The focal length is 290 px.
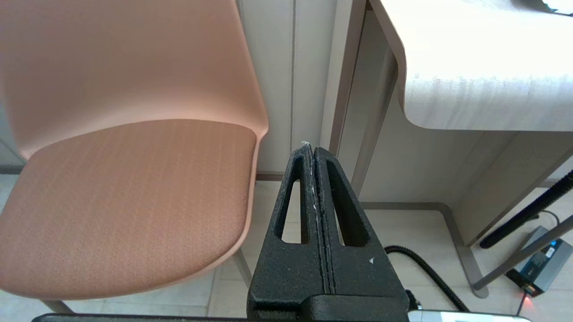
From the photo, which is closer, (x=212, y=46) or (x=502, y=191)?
(x=212, y=46)

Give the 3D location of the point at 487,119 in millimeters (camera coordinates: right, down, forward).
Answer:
(213, -50, 306)

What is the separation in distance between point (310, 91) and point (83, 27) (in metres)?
0.55

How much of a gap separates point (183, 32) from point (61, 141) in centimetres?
38.5

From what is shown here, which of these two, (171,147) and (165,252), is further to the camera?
(171,147)

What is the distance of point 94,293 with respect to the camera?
477 mm

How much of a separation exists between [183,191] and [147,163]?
0.393 ft

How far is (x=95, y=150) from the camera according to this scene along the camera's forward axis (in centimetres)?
65.2

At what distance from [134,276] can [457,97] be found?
536 millimetres

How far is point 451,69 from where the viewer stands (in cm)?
27.6

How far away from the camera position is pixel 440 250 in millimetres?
1014

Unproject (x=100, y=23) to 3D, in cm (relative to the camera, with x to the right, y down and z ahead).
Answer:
(-37.1, -28.2, 56.9)

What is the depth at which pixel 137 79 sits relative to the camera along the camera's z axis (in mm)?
669

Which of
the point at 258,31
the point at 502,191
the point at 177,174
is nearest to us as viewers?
the point at 177,174

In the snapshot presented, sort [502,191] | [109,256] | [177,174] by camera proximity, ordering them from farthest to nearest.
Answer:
[502,191]
[177,174]
[109,256]

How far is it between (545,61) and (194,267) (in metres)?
0.54

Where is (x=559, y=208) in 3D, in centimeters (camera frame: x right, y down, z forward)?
(100.5, 15.5, 106.0)

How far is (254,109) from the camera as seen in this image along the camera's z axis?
718 millimetres

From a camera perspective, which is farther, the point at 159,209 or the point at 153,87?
the point at 153,87

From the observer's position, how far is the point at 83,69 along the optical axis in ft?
2.04

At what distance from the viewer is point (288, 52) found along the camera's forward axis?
0.76 metres

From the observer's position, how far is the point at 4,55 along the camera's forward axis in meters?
0.55

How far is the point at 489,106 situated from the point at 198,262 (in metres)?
0.47
